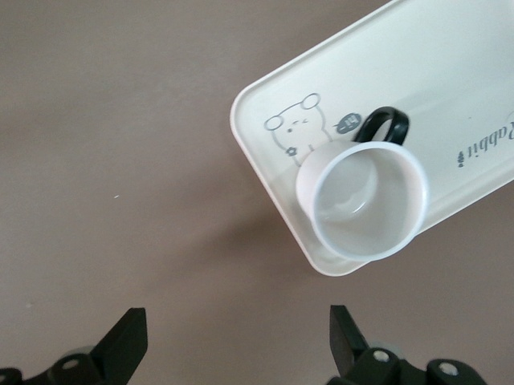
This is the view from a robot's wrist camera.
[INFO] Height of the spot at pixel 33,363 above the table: 0 centimeters
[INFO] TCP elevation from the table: 16 centimeters
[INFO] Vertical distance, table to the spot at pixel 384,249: 8 centimeters
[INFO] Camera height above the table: 31 centimeters
